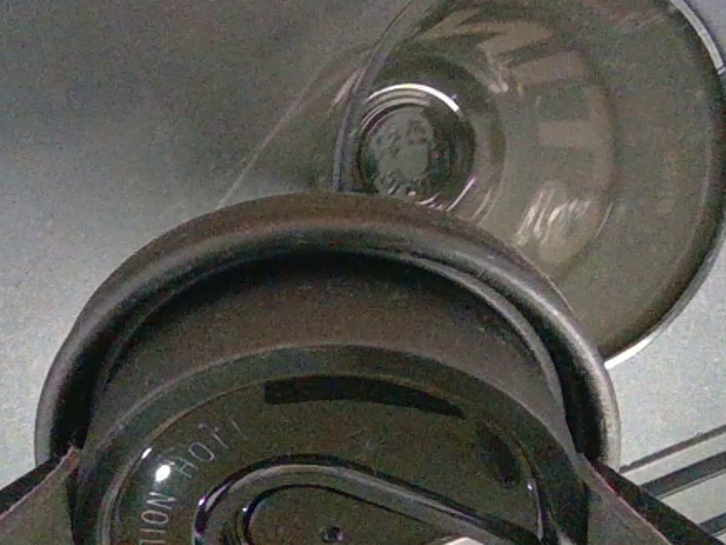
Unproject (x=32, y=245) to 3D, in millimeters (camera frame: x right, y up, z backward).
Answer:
(-103, 8, -196)

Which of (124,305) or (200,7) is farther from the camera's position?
(200,7)

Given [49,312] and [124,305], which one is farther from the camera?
[49,312]

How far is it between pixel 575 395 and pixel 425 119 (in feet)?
0.362

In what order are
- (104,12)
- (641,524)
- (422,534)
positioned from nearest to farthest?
(641,524) < (422,534) < (104,12)

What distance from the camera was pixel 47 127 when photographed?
0.624 feet

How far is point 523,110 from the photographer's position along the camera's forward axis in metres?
0.185

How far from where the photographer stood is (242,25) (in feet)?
0.650

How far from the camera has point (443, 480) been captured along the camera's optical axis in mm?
85

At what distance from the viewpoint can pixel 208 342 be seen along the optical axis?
7.6 cm

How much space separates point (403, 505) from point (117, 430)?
3.7cm

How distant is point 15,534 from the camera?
67 millimetres

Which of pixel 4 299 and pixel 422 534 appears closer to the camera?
pixel 422 534

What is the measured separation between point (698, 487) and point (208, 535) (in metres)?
0.260

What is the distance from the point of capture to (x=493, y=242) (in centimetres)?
8.9

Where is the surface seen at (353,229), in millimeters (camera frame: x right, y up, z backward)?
(-1, 5, -82)

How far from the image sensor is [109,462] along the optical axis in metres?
0.078

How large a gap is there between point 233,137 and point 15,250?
7.6cm

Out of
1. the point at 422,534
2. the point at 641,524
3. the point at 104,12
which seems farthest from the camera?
the point at 104,12

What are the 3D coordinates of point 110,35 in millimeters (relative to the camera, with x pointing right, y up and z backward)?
(-75, 70, -189)

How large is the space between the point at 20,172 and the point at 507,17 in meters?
0.147

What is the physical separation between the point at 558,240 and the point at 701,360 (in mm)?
117

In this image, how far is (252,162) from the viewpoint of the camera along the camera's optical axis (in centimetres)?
20.8
